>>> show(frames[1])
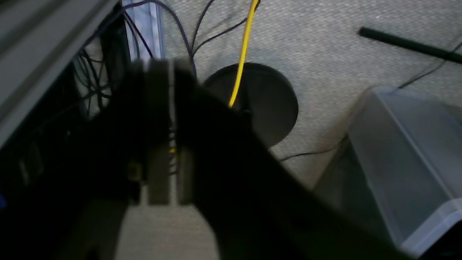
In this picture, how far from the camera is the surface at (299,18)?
26.6 inches

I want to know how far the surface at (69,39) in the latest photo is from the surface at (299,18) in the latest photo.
20.4 inches

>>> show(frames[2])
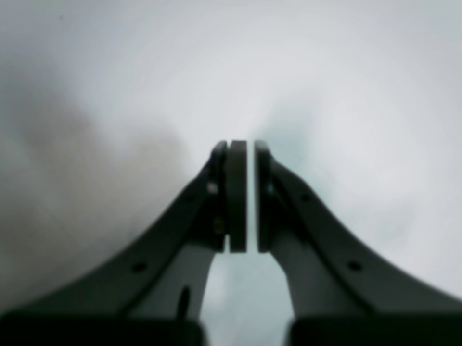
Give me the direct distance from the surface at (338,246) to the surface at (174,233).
1.6 inches

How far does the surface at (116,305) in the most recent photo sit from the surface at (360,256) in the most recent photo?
2.0 inches

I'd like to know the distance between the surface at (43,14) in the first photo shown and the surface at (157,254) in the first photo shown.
44.2 inches

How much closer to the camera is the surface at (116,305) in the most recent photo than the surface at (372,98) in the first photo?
28.3 inches

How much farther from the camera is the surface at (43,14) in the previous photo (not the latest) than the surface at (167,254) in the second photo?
5.6 inches

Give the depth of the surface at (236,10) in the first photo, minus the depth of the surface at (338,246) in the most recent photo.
23.5 inches

